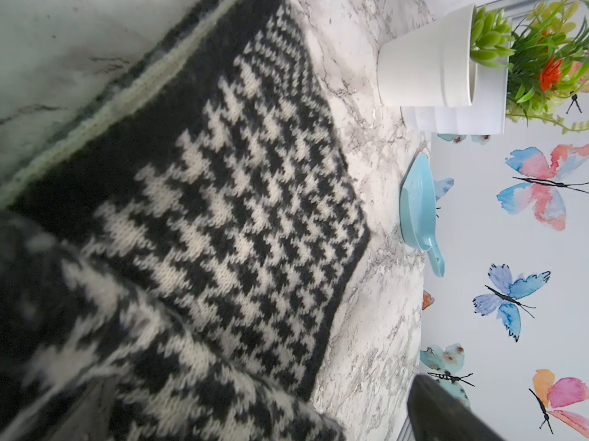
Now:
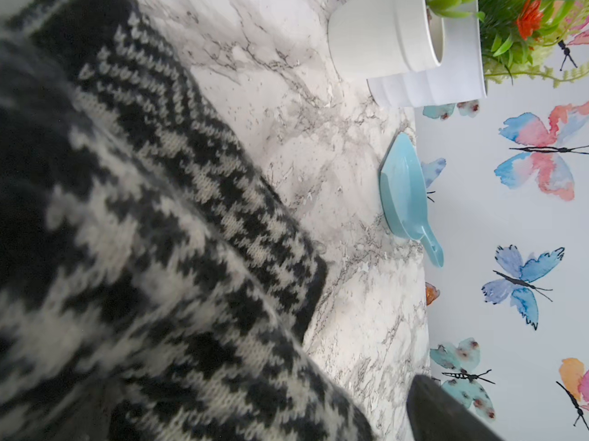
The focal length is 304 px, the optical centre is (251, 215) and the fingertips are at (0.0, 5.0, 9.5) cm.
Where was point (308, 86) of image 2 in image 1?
[360, 110]
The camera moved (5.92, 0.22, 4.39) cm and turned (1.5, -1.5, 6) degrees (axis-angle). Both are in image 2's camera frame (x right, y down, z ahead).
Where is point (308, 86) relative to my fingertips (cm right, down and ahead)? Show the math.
Match in image 1: (360, 110)
Lens distortion: small
Without the rotation = (360, 110) rotated by (-1.5, 1.5, -6) degrees = (357, 107)
Disparity in x = 357 - 308 = 49 px
Pixels from centre = 357 - 251 = 106 px
Depth = (focal length * move right - pixels from centre * move ahead) / disparity = (304 * 5.92 - 106 * 4.39) / 49 = (1799.68 - 465.34) / 49 = 1334.34 / 49 = 27.2 cm
Right of the camera ≈ 5.1 cm
Down from the camera ≈ -10.8 cm
Offset = (right, down, depth) - fingertips = (5.1, -10.8, 27.2) - (0.0, 5.0, 9.5) = (5.1, -15.8, 17.7) cm
Would closing now pinch that exact spot? no
